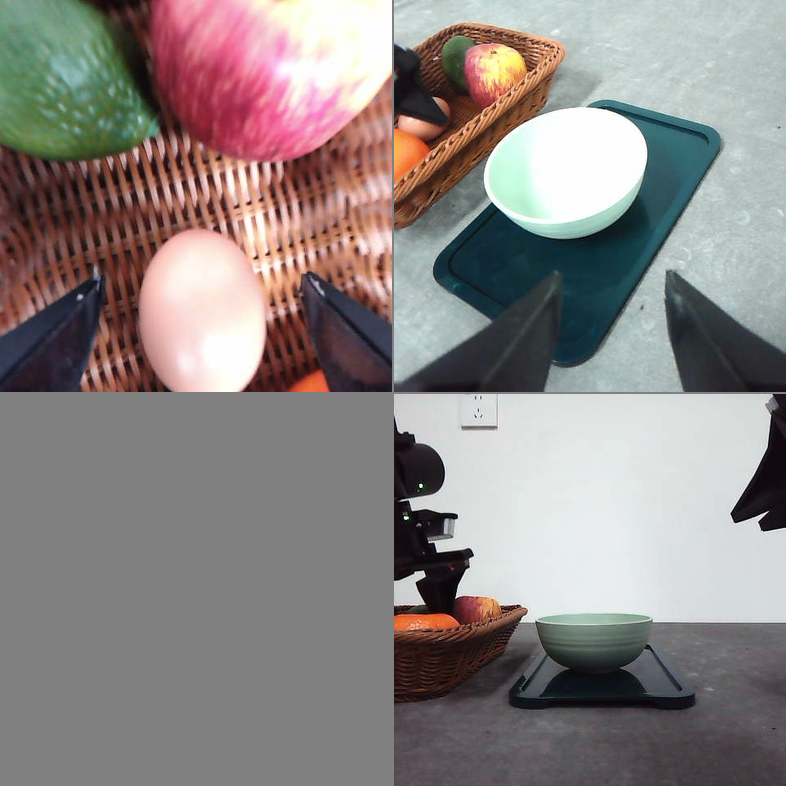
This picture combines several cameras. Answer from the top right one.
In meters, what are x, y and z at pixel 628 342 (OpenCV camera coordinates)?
(0.027, 0.104, 0.263)

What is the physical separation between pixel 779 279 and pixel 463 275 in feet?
0.83

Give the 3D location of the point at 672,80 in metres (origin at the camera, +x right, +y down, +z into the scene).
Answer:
(0.103, -0.144, 0.455)

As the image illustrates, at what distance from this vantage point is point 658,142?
0.38 metres

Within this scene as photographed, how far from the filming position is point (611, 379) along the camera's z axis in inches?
9.82

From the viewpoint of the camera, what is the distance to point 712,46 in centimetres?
49.0

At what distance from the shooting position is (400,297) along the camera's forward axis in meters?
0.32

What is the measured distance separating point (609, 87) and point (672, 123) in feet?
0.38

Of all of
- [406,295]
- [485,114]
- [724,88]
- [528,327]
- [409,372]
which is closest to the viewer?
[528,327]

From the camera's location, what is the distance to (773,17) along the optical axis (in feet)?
1.68

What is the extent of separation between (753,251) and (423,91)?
342 millimetres

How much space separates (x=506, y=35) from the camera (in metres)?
0.46

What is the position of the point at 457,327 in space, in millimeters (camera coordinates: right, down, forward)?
(-102, 102, 294)

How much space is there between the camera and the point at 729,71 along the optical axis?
1.471 ft

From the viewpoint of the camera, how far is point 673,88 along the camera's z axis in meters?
0.44

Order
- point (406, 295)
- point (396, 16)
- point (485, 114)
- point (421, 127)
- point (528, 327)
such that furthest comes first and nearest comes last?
point (396, 16)
point (421, 127)
point (485, 114)
point (406, 295)
point (528, 327)

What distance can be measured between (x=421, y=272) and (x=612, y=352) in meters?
0.18

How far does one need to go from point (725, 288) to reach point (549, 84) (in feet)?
0.98

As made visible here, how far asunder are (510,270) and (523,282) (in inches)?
0.69

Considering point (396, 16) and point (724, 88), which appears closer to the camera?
point (724, 88)

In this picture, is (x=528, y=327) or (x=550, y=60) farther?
(x=550, y=60)

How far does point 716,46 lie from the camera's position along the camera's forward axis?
48.8cm
